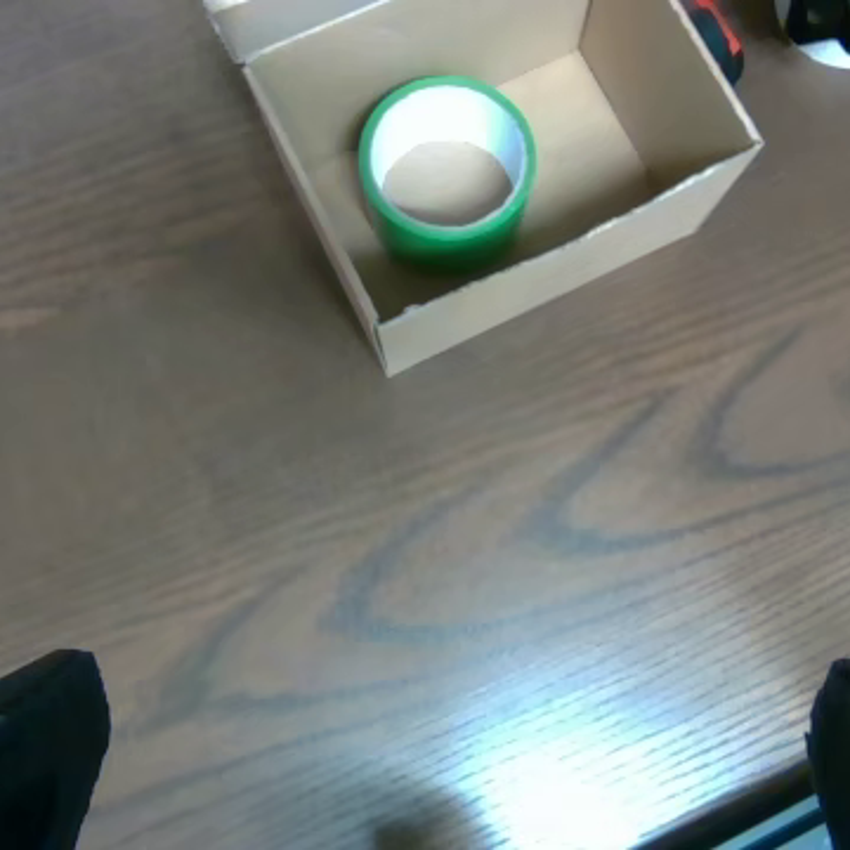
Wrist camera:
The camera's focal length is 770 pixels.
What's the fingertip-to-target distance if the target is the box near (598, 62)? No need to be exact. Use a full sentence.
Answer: The gap from the gripper tips to the box near (598, 62) is around 419 mm.
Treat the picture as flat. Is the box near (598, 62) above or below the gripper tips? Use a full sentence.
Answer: The box near (598, 62) appears above the gripper tips in the picture.
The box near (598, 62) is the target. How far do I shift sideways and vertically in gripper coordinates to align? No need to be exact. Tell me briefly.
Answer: Move 81 mm right and 67 mm up.
